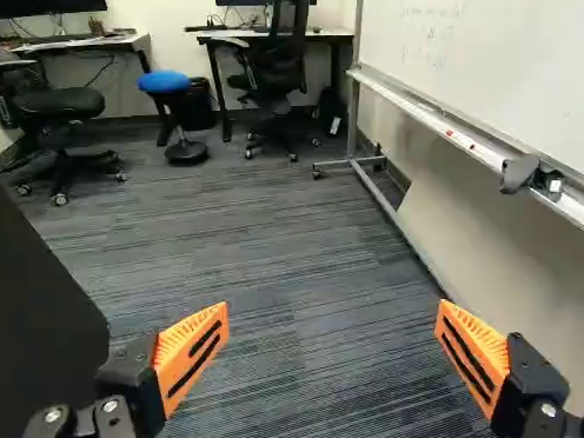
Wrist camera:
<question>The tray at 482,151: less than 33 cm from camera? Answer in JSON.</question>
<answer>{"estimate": false}</answer>
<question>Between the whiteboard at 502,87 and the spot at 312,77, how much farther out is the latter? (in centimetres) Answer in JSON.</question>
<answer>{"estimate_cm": 225.2}</answer>
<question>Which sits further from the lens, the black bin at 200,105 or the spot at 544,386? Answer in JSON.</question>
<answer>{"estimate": "black bin at 200,105"}</answer>
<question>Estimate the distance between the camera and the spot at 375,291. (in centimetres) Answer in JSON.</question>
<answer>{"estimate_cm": 118.9}</answer>
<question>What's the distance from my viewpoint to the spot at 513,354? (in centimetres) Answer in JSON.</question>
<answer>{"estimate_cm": 10.9}</answer>
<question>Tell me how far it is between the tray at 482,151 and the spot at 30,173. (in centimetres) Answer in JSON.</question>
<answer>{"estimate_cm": 291.2}</answer>
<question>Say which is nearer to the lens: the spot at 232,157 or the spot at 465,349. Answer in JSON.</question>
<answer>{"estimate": "spot at 465,349"}</answer>
